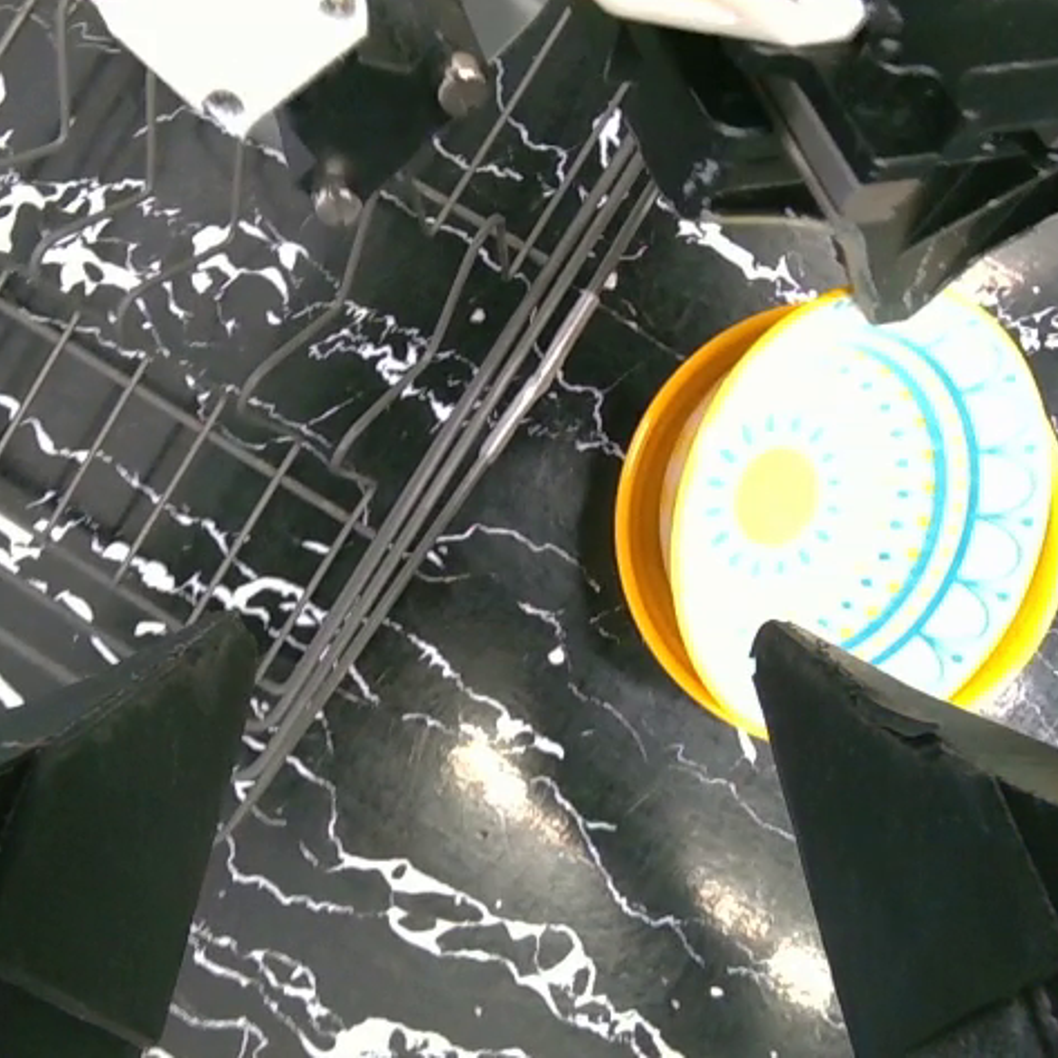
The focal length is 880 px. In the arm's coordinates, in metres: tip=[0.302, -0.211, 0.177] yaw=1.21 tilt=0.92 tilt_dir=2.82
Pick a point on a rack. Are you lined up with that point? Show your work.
Rack: pixel (376, 531)
Going straight down, the gripper lands at: (531, 609)
Offset right in the image ≈ -0.056 m
Offset up in the image ≈ 0.027 m
Image right, in the arm's axes = (cos(yaw), sin(yaw)) = (cos(1.21), sin(1.21)) = (0.353, 0.936)
Image up, in the arm's axes = (-sin(yaw), cos(yaw)) = (-0.936, 0.353)
Move = offset right × image right + offset up × image up = -0.056 × (0.353, 0.936) + 0.027 × (-0.936, 0.353) = (-0.045, -0.043) m
Target = tip + move = (0.302, -0.211) + (-0.045, -0.043) = (0.257, -0.254) m
Length of the move = √((-0.045)² + (-0.043)²) = 0.062 m
Lined up (within 0.02 m)? 0.062 ≥ 0.02, so no
